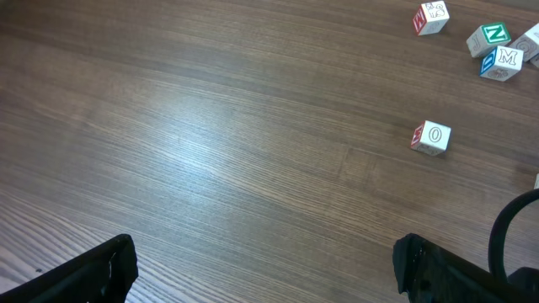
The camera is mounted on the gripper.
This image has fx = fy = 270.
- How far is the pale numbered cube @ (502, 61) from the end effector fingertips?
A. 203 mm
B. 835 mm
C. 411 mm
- C
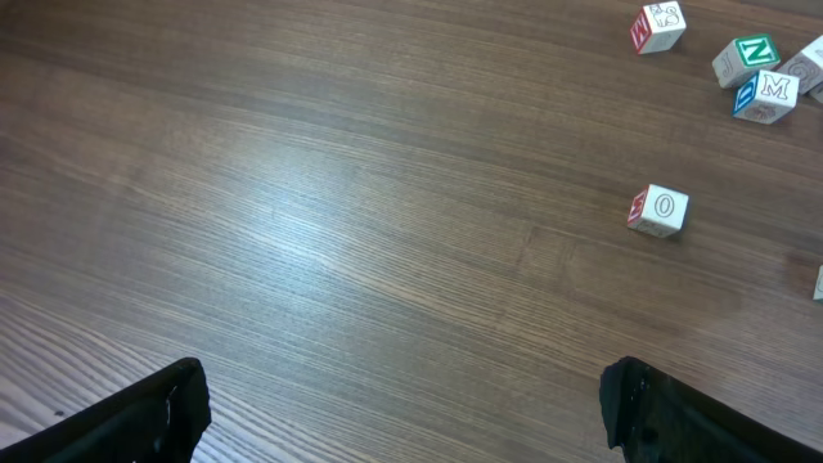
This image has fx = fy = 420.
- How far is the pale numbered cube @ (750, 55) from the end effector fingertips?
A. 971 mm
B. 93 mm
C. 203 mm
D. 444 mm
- D
